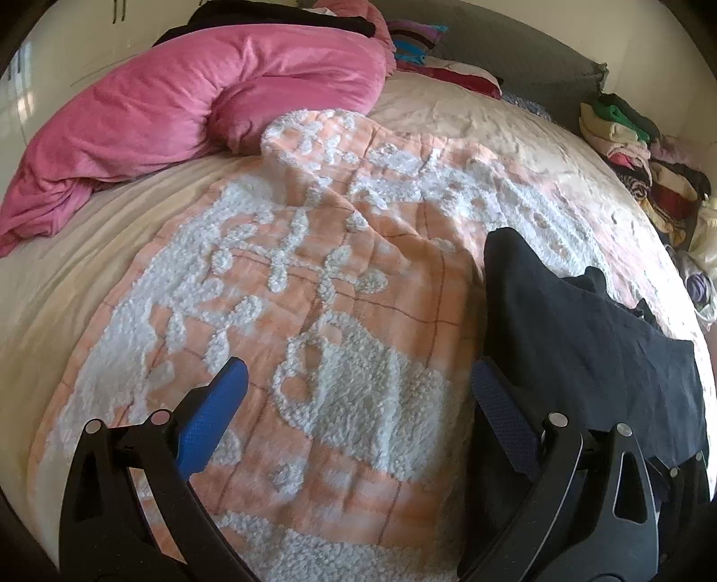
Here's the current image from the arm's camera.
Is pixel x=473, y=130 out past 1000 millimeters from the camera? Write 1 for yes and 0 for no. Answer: 0
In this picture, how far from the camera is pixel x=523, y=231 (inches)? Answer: 10.1 inches
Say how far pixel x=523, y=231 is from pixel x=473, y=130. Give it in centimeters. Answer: 39.6 centimeters
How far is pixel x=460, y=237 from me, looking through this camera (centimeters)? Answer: 21.6 centimeters
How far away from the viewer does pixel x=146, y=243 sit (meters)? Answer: 0.184 meters
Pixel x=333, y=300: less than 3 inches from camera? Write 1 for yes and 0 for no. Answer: 0
